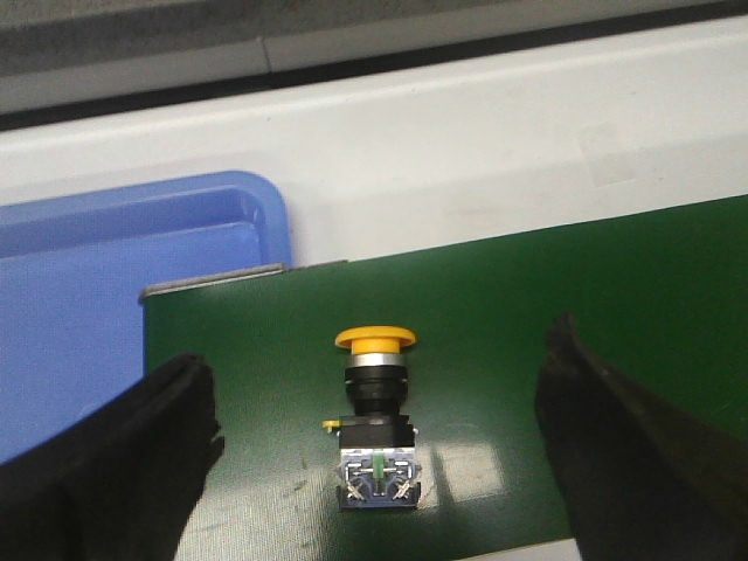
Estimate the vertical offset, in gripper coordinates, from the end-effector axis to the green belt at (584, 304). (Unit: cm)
The TCP, moving up or down in the tool frame to center on the green belt at (584, 304), needs to go 5.0 centimetres down.
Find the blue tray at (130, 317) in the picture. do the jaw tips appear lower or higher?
In the picture, the jaw tips appear lower than the blue tray at (130, 317).
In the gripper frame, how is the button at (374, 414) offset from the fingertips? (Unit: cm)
Measured from the fingertips in the end effector's frame, the button at (374, 414) lies 0.2 centimetres to the right, 8.3 centimetres down and 11.7 centimetres forward.
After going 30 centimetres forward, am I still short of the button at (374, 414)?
No
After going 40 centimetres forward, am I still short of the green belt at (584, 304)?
No
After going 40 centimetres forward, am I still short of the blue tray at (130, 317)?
No
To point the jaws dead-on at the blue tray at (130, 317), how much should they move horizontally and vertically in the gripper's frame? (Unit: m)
The in-plane displacement from the gripper axis to the blue tray at (130, 317) amounts to 0.148 metres to the left and 0.089 metres down.
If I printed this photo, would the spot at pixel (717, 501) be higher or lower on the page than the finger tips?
The spot at pixel (717, 501) is lower in the photo.
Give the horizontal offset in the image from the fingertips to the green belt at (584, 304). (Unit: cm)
For the green belt at (584, 304): 10.7 centimetres to the right.
